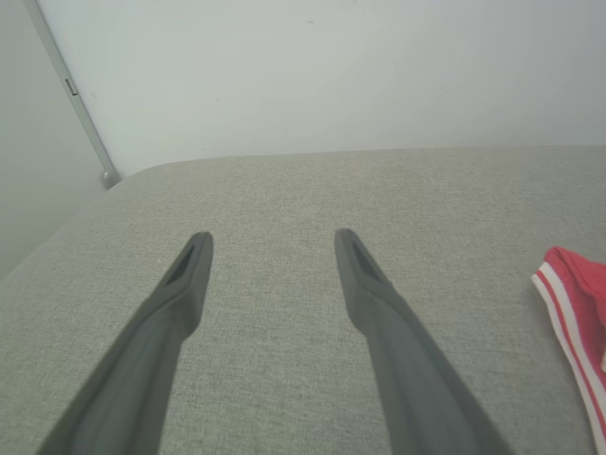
Question: From this vantage point, how far off is the surface at (3, 203) in millimeters?
Answer: 546 mm.

Question: From this vantage point, how far off is the surface at (112, 147) in millimeters?
Answer: 773 mm.

Question: From this vantage point, how far off is the surface at (448, 181) in millimeters?
Answer: 342 mm.

Question: From this vantage point, how far off is the surface at (39, 45) in millimeters?
Answer: 586 mm.

Question: From this vantage point, how far off is the surface at (88, 343) in millimeters?
Answer: 219 mm.

Question: From this vantage point, how far off is the surface at (245, 225) in millimeters?
Answer: 308 mm.

Question: What's the depth to the surface at (543, 410) in millimeters?
Answer: 162 mm.

Question: Between the surface at (245, 225) and the surface at (112, 147), how far is it in millimeters?
Answer: 672 mm.

